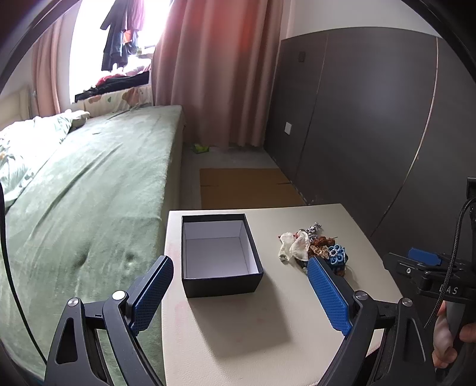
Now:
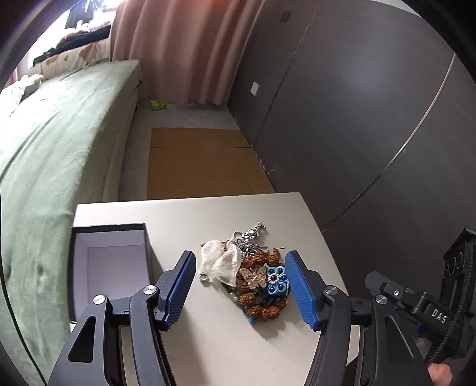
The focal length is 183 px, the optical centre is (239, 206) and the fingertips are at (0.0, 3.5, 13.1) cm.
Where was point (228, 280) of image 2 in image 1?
[302, 257]
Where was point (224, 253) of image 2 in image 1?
[297, 239]
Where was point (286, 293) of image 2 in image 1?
[344, 262]
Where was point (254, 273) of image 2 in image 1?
[320, 249]
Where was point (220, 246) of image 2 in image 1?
[292, 235]
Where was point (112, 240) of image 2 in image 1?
[211, 230]
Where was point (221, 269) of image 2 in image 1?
[296, 249]
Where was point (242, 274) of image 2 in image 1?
[312, 249]
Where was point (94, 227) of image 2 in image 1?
[201, 216]
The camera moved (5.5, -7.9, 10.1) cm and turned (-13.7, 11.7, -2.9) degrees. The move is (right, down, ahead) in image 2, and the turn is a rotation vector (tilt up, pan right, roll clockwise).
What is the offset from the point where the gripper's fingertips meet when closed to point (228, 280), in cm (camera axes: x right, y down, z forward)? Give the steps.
In image 1: (302, 257)
Lens distortion: small
With the camera's turn undone = (302, 257) rotated by (13.7, -11.7, 2.9) degrees = (259, 213)
Shift in y = 213 − 280 = -67 px
Pixels from centre = 213 − 206 = 7 px
Depth = (focal length × move down − pixels from centre × move ahead) / shift = (183 × (-7.9) − 7 × 10.1) / (-67) = (-1445.7 − 70.7) / (-67) = -1516.4 / (-67) = 22.6 cm
Right of the camera ≈ -1.5 cm
Down from the camera ≈ 9.8 cm
Offset = (right, down, depth) − fingertips = (-1.5, 9.8, 22.6) − (0.0, 3.5, 13.1) = (-1.5, 6.3, 9.5) cm
Between the fingers? no
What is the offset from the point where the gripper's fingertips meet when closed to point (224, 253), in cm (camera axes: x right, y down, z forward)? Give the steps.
In image 1: (297, 239)
Lens distortion: small
With the camera's turn undone = (297, 239) rotated by (13.7, -11.7, 2.9) degrees = (257, 196)
Shift in y = 196 − 253 = -57 px
Pixels from centre = 196 − 206 = -10 px
Depth = (focal length × move down − pixels from centre × move ahead) / shift = (183 × (-7.9) − (-10) × 10.1) / (-57) = (-1445.7 − (-101)) / (-57) = -1344.7 / (-57) = 23.6 cm
Right of the camera ≈ -1.9 cm
Down from the camera ≈ 6.3 cm
Offset = (right, down, depth) − fingertips = (-1.9, 6.3, 23.6) − (0.0, 3.5, 13.1) = (-1.9, 2.8, 10.5) cm
Between the fingers? no
